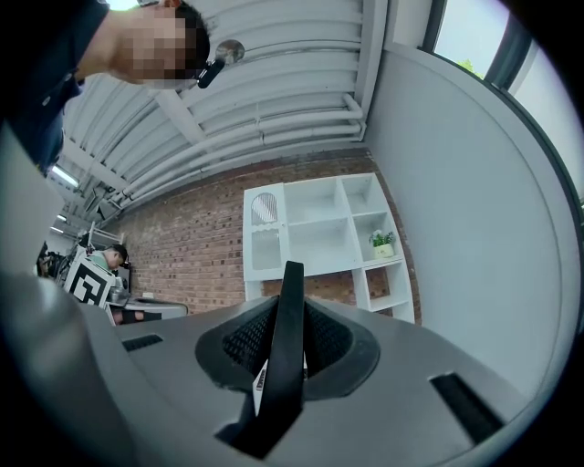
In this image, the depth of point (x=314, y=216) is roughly 112.6 centimetres.
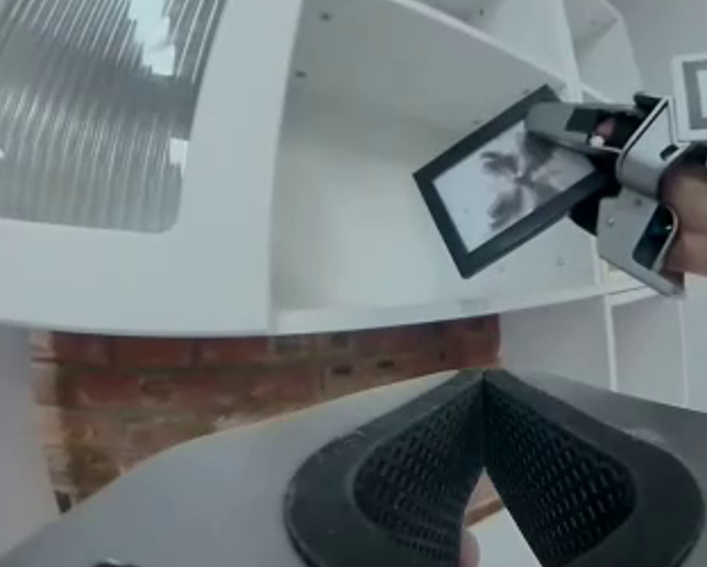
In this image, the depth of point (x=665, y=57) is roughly 58.4 centimetres.
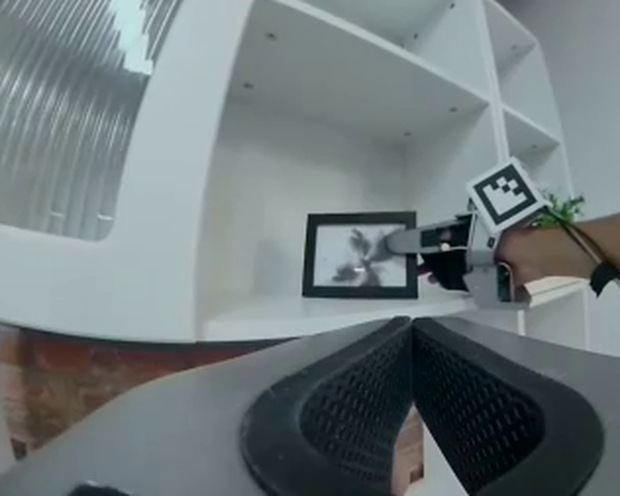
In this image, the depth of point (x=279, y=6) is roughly 25.8 centimetres.
